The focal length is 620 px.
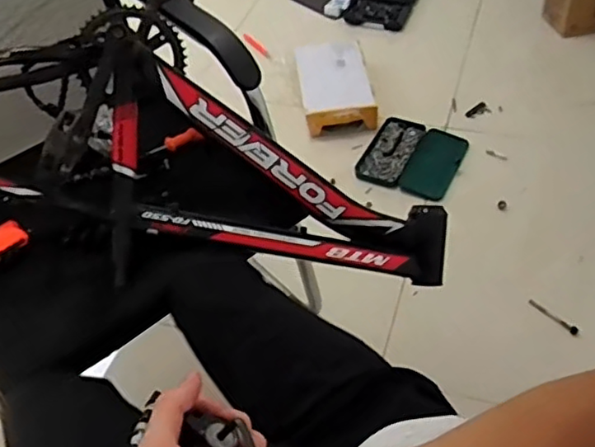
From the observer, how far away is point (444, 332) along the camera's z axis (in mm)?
1218

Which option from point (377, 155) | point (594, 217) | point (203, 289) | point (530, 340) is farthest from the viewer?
point (377, 155)

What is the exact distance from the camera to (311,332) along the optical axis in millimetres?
727

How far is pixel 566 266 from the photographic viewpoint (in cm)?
132.1

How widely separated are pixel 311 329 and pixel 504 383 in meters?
0.63

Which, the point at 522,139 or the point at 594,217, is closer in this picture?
the point at 594,217

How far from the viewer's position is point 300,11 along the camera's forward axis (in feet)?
7.05

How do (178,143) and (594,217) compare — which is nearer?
(178,143)

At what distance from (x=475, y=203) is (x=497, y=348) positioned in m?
0.39

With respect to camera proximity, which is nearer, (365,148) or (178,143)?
(178,143)

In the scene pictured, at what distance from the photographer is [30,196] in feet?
2.63

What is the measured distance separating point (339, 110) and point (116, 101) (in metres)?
0.86

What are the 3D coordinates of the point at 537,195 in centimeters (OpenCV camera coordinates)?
(59.5, -6.8, 149.4)

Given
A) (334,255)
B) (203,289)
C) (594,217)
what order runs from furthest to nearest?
(594,217)
(334,255)
(203,289)

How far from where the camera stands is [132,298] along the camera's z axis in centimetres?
82.1

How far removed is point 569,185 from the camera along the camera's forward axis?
155.5 cm

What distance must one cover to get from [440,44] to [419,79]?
0.16m

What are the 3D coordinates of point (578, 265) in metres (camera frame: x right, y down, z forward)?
(0.618, 0.092, 1.324)

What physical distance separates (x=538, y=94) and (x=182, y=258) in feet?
4.22

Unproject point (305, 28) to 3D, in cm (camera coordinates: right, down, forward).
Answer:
(2.8, -65.5, 207.7)

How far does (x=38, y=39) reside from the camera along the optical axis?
1.12m

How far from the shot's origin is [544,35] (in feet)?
5.98

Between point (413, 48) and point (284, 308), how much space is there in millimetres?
1372
